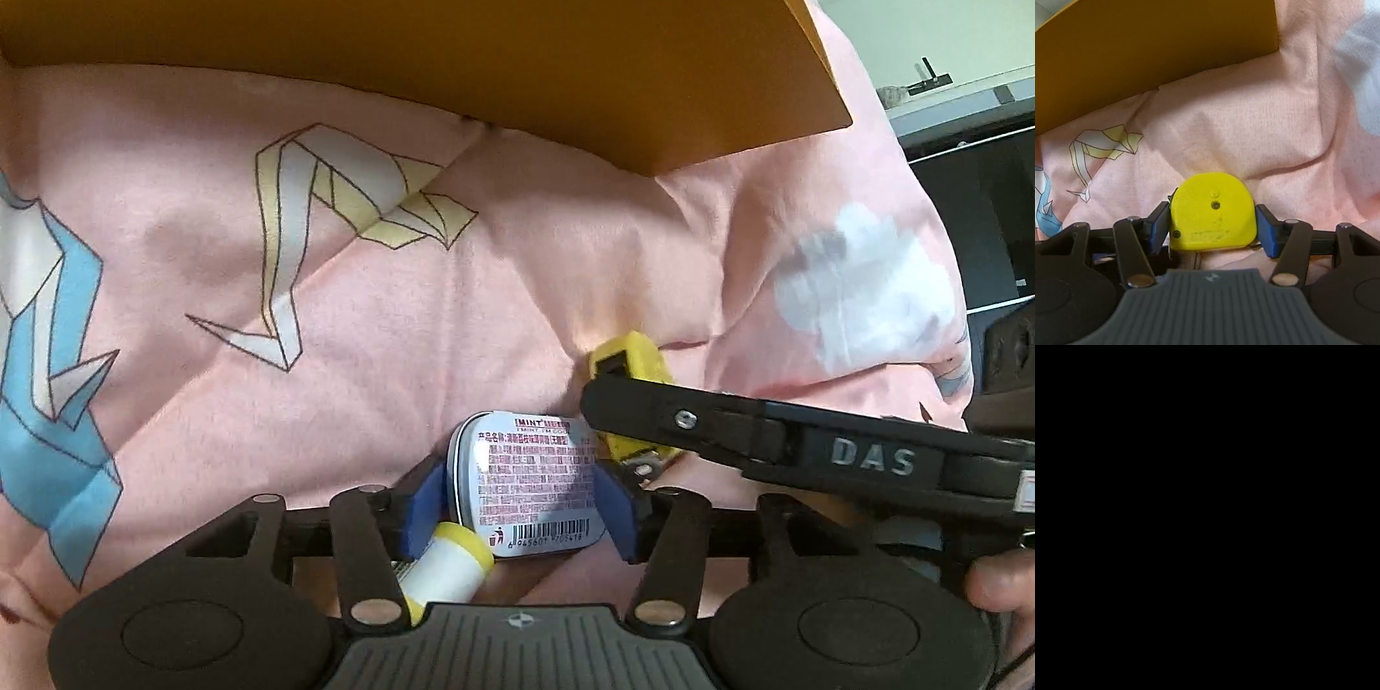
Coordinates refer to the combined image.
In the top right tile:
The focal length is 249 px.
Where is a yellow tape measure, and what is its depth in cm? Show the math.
Pixel: (1214, 215)
Opposite edges: (1211, 172), (1213, 250)
Span in the image = √((1213 − 1211)² + (250 − 172)²) = 78 px
True span ≈ 4.4 cm
Depth = focal length × true span / span in the image = 249 × 4.4 / 78 = 14.0 cm
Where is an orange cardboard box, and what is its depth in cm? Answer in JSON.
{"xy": [1138, 54], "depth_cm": 16.0}
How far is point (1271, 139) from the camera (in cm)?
15.7
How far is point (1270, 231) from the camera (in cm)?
10.1
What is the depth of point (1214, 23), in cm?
14.3
